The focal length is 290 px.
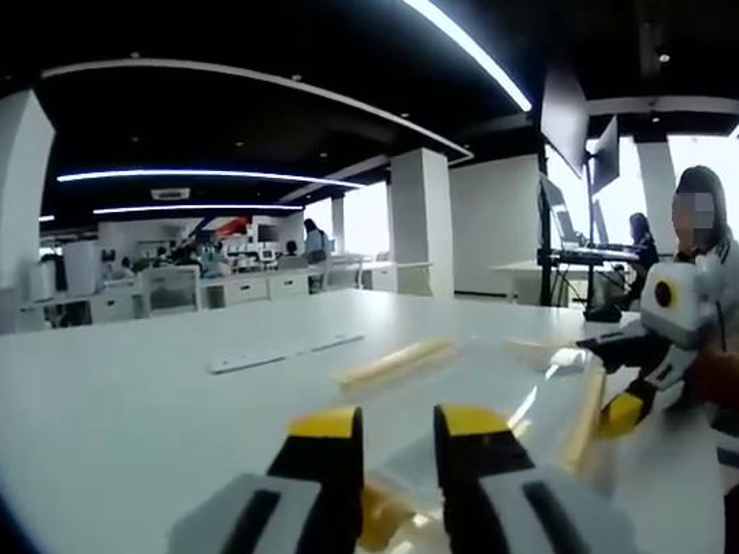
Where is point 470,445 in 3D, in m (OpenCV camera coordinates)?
(0.029, 0.050, 0.072)

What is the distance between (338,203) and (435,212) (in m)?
2.43

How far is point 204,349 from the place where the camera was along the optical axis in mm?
474

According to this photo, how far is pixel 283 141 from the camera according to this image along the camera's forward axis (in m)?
3.94

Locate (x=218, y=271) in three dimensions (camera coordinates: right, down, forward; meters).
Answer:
(-1.661, -0.056, 2.855)

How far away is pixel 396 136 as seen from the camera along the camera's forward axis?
4094 mm

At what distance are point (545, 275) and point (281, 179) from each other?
18.142 feet

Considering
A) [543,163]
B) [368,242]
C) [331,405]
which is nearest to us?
[331,405]

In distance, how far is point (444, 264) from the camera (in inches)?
177.82

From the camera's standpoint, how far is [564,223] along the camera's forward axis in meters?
0.77

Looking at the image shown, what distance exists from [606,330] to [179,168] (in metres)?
5.25

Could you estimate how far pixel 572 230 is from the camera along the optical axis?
845 mm

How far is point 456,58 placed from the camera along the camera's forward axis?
226.0cm

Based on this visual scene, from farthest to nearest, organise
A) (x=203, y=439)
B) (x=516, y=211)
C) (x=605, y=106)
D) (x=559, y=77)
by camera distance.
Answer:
(x=516, y=211), (x=605, y=106), (x=559, y=77), (x=203, y=439)

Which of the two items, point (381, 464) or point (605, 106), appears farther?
point (605, 106)

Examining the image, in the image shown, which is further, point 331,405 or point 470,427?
point 331,405

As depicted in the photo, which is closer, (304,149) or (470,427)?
(470,427)

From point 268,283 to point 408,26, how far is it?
2622 millimetres

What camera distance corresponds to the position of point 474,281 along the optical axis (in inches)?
192.17

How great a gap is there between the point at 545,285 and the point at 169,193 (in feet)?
20.75

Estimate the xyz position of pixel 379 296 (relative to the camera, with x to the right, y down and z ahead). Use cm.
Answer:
(3.6, 6.7, 101.6)

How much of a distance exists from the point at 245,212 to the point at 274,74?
4295 millimetres

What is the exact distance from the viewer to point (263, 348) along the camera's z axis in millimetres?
493
